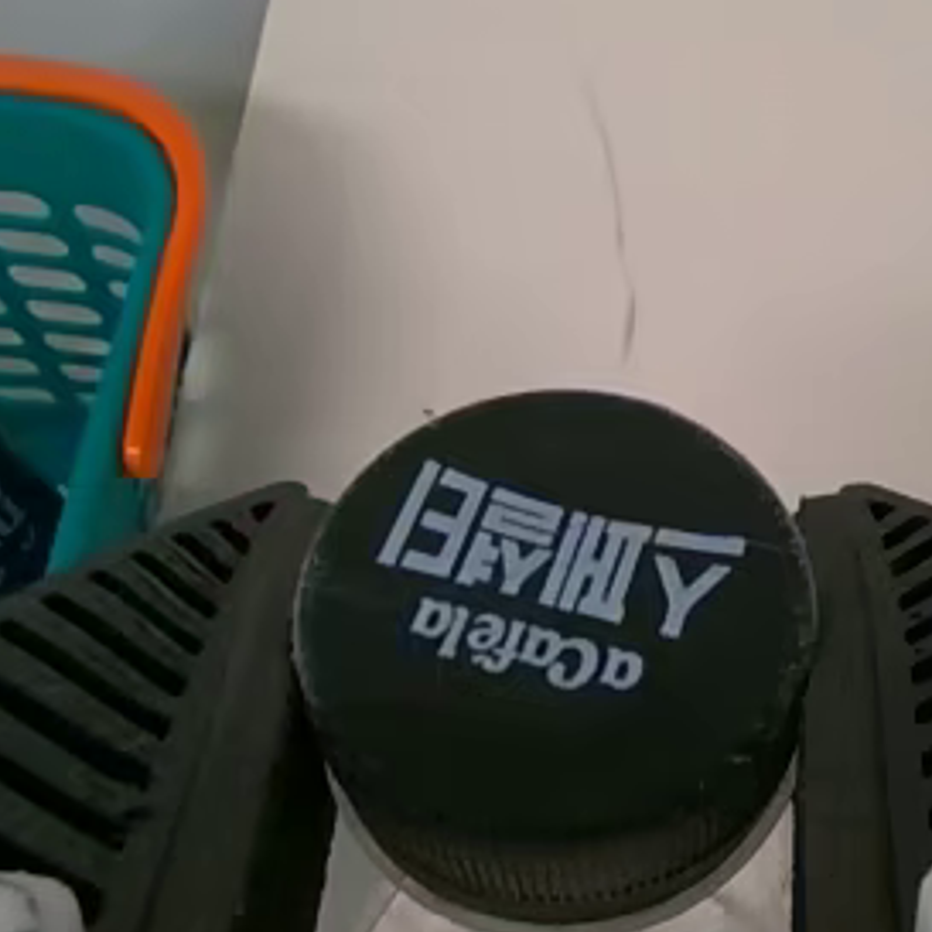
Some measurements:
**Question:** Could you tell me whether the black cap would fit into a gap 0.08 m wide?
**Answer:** yes

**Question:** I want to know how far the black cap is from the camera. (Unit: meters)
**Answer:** about 0.101 m

